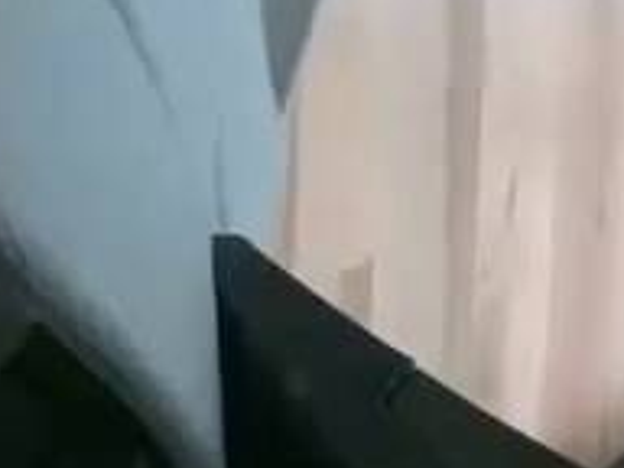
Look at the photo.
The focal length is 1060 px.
Q: What's the depth of point [365, 160] in this frame? (in millimetres)
A: 233
Q: Point [622, 459]: less than 700 millimeters from camera?
A: Yes.
Q: Which of point [99, 157] and point [606, 420] is the camera farther from?
A: point [606, 420]
Q: Range to point [131, 37]? (in millimetres)
A: 86
